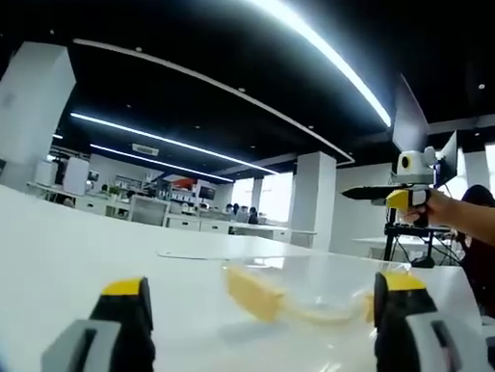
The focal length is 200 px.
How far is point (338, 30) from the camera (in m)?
1.62
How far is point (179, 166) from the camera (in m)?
5.78
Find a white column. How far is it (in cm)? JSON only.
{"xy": [316, 174], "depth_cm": 459.8}
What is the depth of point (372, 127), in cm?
349.0
